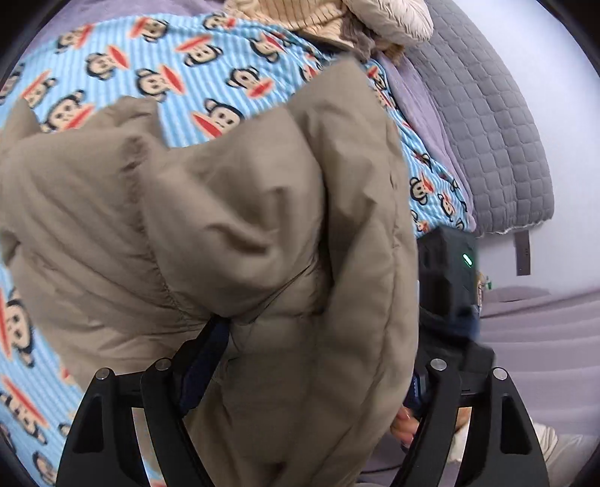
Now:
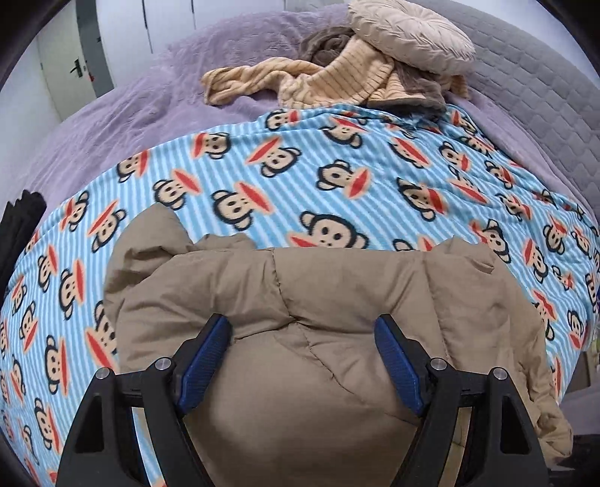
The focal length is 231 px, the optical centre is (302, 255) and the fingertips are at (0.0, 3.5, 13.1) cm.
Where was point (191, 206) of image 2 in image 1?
[117, 78]
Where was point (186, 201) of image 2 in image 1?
[114, 74]
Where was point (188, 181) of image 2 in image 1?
[120, 57]
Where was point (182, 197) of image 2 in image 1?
[111, 70]
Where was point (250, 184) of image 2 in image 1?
[172, 69]
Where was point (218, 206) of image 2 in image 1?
[140, 81]
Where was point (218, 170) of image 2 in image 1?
[149, 52]
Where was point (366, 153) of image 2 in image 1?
[277, 68]
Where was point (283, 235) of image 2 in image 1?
[188, 112]
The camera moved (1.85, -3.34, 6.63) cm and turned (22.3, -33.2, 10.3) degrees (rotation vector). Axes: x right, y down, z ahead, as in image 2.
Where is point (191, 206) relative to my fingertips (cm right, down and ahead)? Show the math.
Same point in image 1: (117, 78)
Lens distortion: too large to triangulate
Estimated depth ≈ 26.4 cm
Right of the camera ≈ -14.1 cm
Down from the camera ≈ -6.2 cm
From the fingertips = (right, down, depth) - fingertips = (-14.1, -6.2, 26.4) - (0.0, 3.5, 13.1) = (-14.1, -9.7, 13.3) cm
Is that point where the fingertips would close? no
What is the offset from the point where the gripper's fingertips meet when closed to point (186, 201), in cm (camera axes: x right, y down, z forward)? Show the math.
Same point in image 1: (114, 74)
Lens distortion: too large to triangulate
Estimated depth ≈ 26.8 cm
Right of the camera ≈ -15.1 cm
Down from the camera ≈ -7.0 cm
From the fingertips = (right, down, depth) - fingertips = (-15.1, -7.0, 26.8) - (0.0, 3.5, 13.1) = (-15.1, -10.5, 13.7) cm
Is that point where the fingertips would close? no
